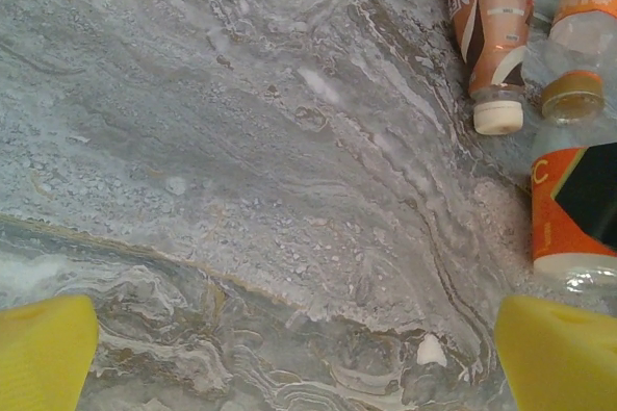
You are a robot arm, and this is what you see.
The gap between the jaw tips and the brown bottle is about 282 millimeters.
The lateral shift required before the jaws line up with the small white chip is 84 millimeters to the right.
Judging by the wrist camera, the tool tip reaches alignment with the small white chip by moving down.
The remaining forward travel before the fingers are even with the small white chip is 104 millimeters.
